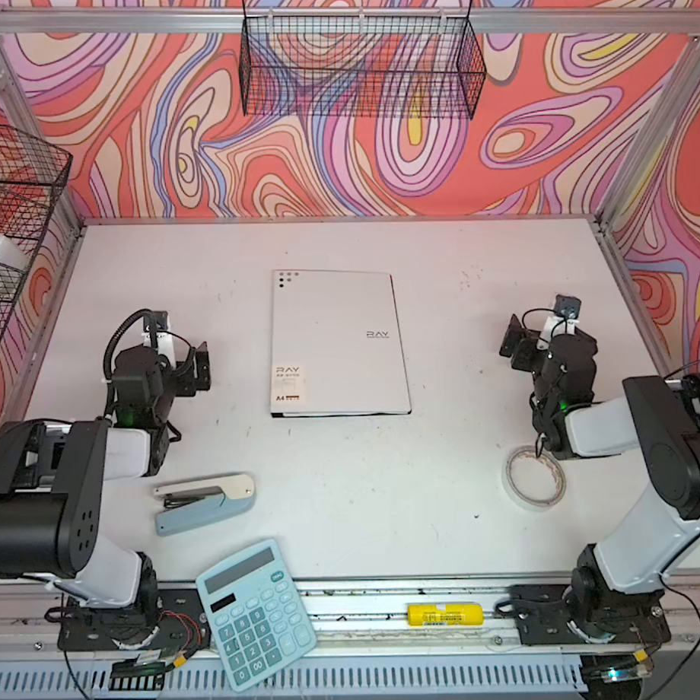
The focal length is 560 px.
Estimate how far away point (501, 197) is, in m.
1.254
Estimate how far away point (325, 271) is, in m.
1.131
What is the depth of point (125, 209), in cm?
125.1
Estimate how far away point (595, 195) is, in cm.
125.3
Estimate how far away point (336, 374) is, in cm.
97.4
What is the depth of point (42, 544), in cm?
44.2
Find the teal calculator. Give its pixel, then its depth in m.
(259, 622), 0.726 m
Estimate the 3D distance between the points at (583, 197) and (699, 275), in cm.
34.2
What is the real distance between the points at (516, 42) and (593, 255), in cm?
49.3
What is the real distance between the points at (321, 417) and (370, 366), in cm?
13.1
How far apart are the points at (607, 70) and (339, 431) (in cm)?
81.1
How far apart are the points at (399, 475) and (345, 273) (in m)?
0.409
